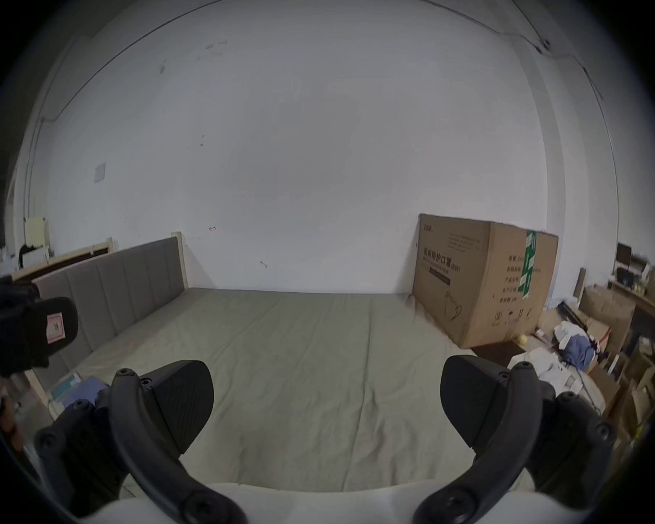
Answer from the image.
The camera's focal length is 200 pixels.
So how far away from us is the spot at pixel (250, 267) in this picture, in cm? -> 118.6
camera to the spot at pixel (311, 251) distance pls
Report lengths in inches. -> 46.0
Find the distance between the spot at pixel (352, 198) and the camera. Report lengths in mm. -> 1105
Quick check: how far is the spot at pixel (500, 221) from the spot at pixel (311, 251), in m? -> 1.357
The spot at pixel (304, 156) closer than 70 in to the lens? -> Yep
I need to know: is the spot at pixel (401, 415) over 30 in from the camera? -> Nope
